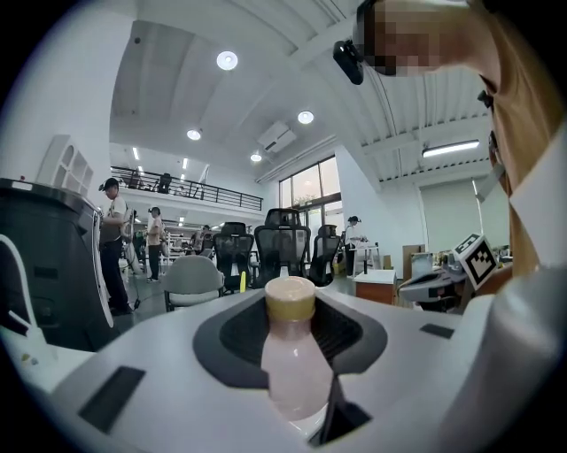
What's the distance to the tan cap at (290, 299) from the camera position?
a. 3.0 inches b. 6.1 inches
a.
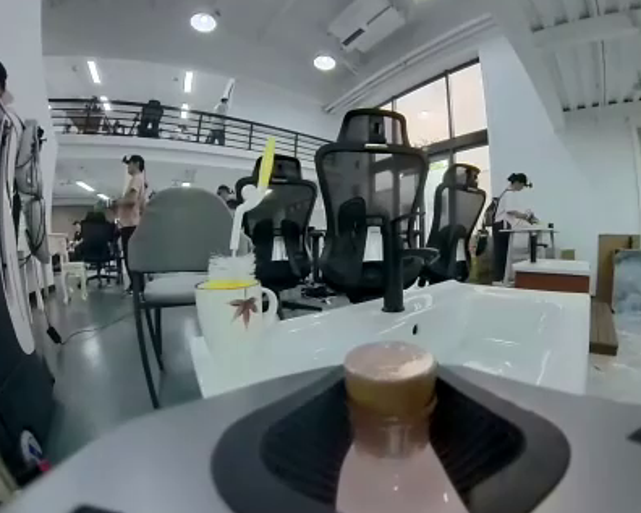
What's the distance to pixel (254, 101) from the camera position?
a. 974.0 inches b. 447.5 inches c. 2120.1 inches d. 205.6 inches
d.
